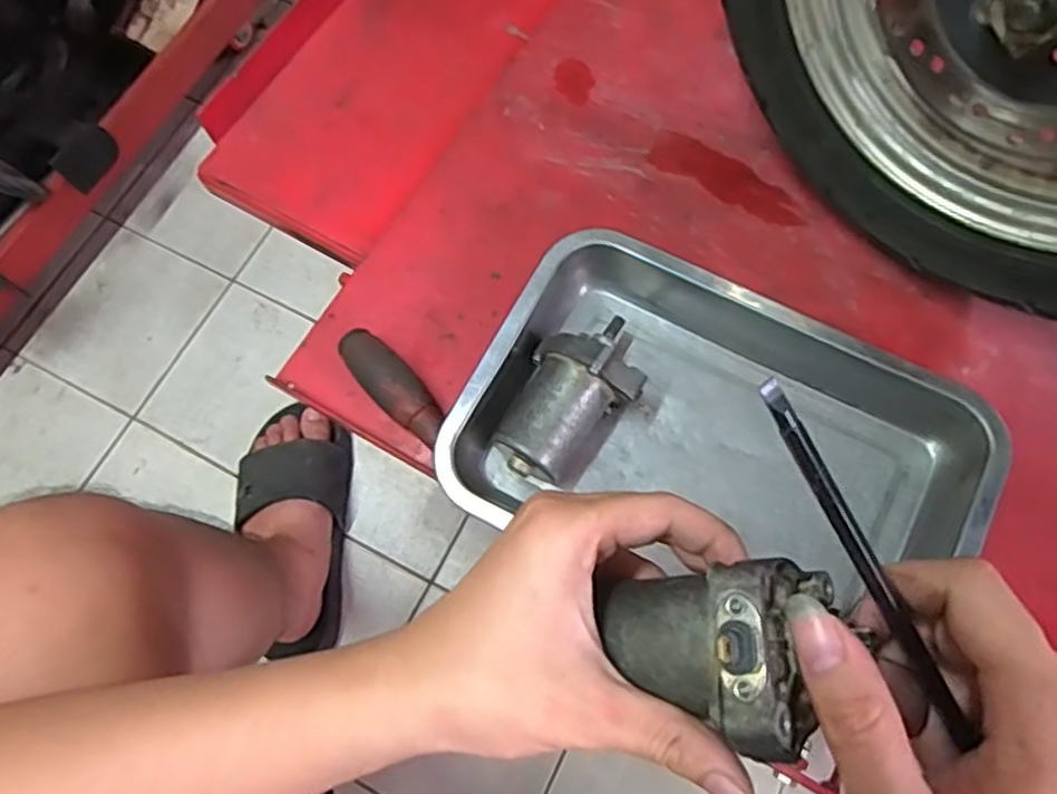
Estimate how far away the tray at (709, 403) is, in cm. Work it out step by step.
Endpoints: (490, 343), (973, 554)
True size ≈ 33.9 cm
Size in pixels = √((973 - 490)² + (554 - 343)²) = 527 px
Focal length ≈ 750 px
Depth = focal length × true size / size in pixels = 750 × 33.9 / 527 = 48.2 cm
